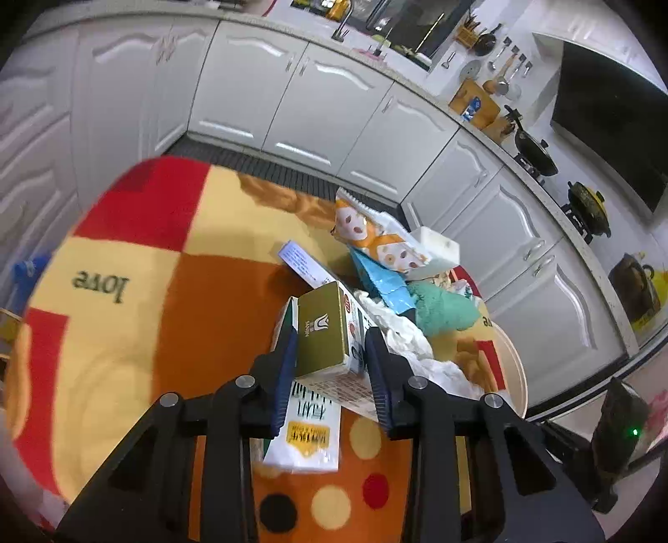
**Could you estimate how far the gold-and-white carton at (329, 334) is from the camera? Use cm. No need to be exact. Leave out the unit.**
11

**Which is nearer to the camera, would you say: point (160, 275) or the patterned table cloth at (125, 334)?**
patterned table cloth at (125, 334)

**Point (226, 334) is it farther from camera than point (130, 357)? (Y/N)**
Y

**What's the depth to point (489, 87)? Use cm. No need to be exact. Leave out the unit.**
111

